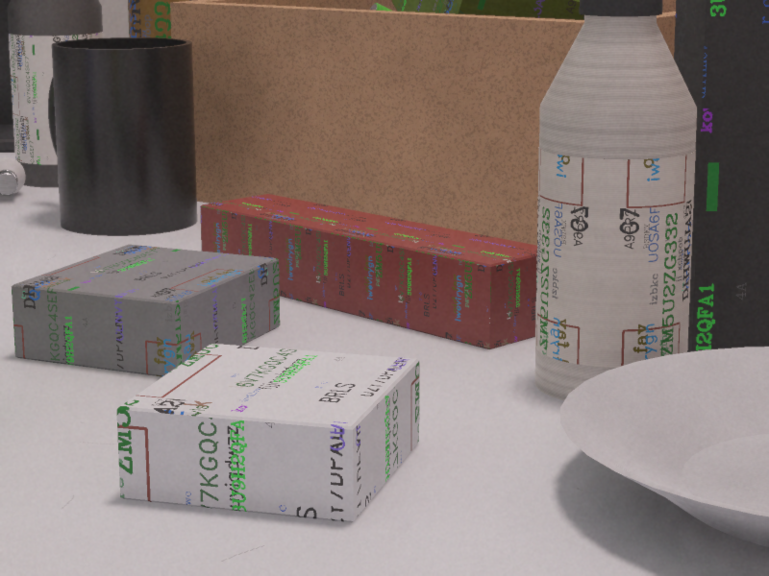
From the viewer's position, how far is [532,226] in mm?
873

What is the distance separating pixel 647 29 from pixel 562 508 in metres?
0.186

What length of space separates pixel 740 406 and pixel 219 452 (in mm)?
188

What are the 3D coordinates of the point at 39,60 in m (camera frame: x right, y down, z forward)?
(-0.217, -0.144, 1.046)

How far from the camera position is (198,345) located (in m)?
0.657

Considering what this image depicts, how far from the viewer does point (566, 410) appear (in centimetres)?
52.6

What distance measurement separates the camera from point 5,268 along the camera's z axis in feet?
2.744

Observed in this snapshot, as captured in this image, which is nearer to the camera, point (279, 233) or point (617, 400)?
point (617, 400)

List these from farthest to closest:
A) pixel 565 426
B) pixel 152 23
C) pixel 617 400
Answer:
pixel 152 23
pixel 617 400
pixel 565 426

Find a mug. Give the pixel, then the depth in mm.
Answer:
(124, 134), 901 mm

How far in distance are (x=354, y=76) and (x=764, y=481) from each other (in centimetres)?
46.4

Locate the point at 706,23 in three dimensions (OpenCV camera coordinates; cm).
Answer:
(12.3, -10.1, 63.5)

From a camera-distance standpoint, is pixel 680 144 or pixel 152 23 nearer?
pixel 680 144

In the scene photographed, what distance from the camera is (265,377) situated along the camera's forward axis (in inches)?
21.23

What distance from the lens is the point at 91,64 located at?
2.931 feet

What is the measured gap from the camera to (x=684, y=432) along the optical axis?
0.555 meters

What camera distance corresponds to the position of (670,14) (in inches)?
34.74

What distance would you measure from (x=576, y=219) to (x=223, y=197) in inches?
17.27
